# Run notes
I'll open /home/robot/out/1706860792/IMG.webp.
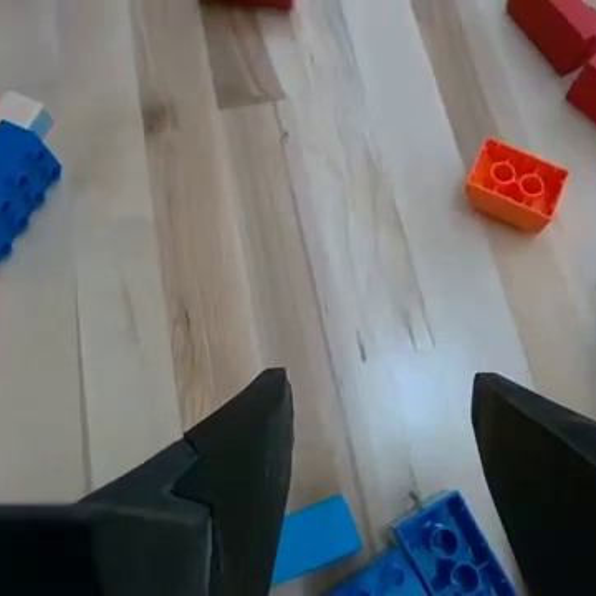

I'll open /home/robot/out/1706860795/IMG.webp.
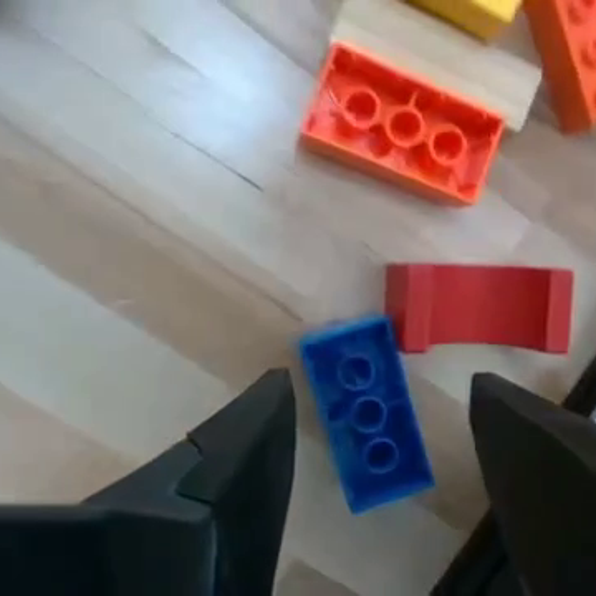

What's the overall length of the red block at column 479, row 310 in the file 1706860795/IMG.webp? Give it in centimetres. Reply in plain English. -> About 6.6 cm, I think.
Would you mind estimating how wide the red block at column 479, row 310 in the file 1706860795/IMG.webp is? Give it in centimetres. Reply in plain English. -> Probably around 2.8 cm.
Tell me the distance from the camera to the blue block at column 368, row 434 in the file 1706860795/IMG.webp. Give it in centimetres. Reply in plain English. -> Somewhere near 19.2 cm.
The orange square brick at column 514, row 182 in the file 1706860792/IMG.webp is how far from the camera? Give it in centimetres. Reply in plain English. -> Close to 28.5 cm.
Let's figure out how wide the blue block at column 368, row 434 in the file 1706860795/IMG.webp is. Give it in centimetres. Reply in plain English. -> Just about 3.2 cm.
